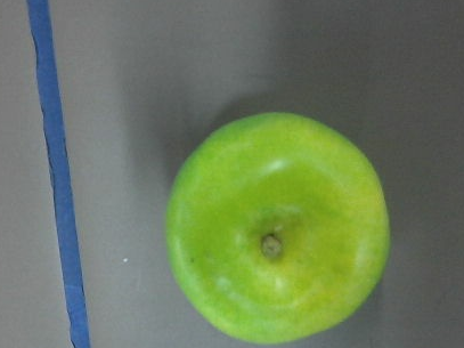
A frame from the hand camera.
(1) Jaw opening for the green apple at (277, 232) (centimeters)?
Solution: 7.1 cm
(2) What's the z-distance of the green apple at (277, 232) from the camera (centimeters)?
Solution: 16.4 cm
